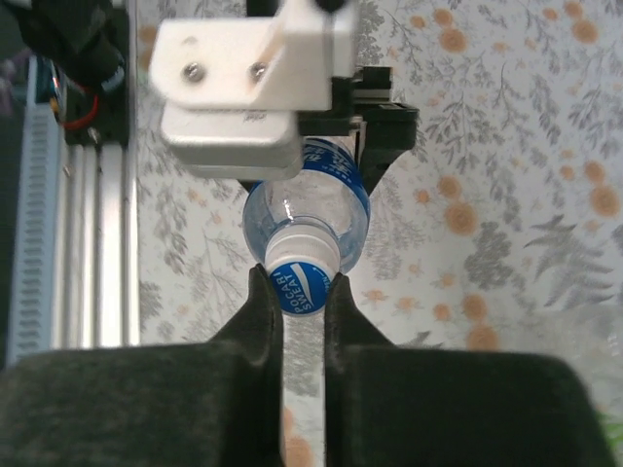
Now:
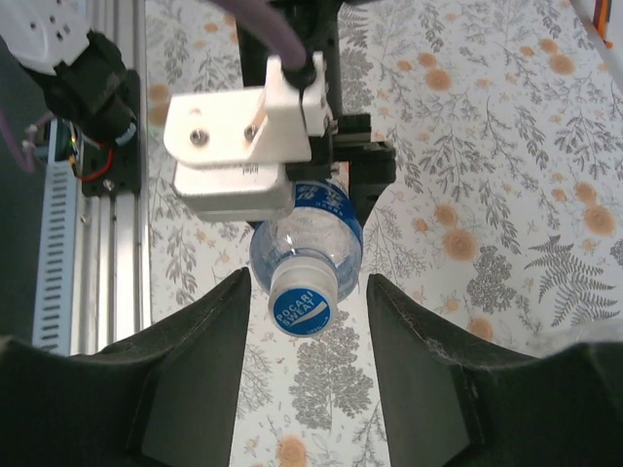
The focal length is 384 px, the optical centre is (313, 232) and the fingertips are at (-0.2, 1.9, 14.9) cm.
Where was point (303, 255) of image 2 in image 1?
[302, 223]
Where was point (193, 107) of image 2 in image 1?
[188, 35]
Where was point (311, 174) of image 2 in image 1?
[326, 128]
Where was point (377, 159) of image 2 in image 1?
[397, 119]
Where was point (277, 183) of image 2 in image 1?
[286, 136]
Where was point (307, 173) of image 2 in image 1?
[321, 127]
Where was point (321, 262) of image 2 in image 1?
[323, 232]
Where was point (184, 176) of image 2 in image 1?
[174, 119]
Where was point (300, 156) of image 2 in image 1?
[316, 103]
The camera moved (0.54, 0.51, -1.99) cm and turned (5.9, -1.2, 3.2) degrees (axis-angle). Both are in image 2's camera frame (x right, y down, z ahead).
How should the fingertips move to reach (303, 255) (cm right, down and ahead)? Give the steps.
In image 1: (302, 223)
Lens distortion: small
Without the rotation = (302, 223) rotated by (-5.9, 1.2, -3.2) degrees = (311, 263)
Parallax in x = 311 - 303 = 8 px, too small to triangulate
Depth ~ 17.8 cm
Right of the camera = (x - centre x) * depth / focal length = (303 - 313) * 17.8 / 384 = -0.5 cm
Down from the camera = (y - centre y) * depth / focal length = (255 - 232) * 17.8 / 384 = 1.1 cm
From the fingertips = (right, down, depth) - fingertips = (-0.5, 1.1, 17.8) - (-0.2, 1.9, 14.9) = (-0.3, -0.8, 2.9) cm
If I closed now, would that point be between the fingertips? no
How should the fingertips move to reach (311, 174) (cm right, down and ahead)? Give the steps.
In image 1: (326, 128)
Lens distortion: small
Without the rotation = (326, 128) rotated by (-5.9, 1.2, -3.2) degrees = (329, 169)
Parallax in x = 329 - 311 = 18 px
Pixels from centre = 329 - 313 = 16 px
Depth = (focal length * move right - pixels from centre * move ahead) / parallax = (384 * 0.54 - 16 * (-1.99)) / 18 = (207.36 - (-31.84)) / 18 = 239.2 / 18 = 13.3 cm
Right of the camera = (x - centre x) * depth / focal length = (311 - 313) * 13.3 / 384 = -0.1 cm
Down from the camera = (y - centre y) * depth / focal length = (174 - 232) * 13.3 / 384 = -2.0 cm
From the fingertips = (right, down, depth) - fingertips = (-0.1, -2.0, 13.3) - (-0.2, 1.9, 14.9) = (0.1, -3.9, -1.6) cm
If I closed now, would that point be between the fingertips? no
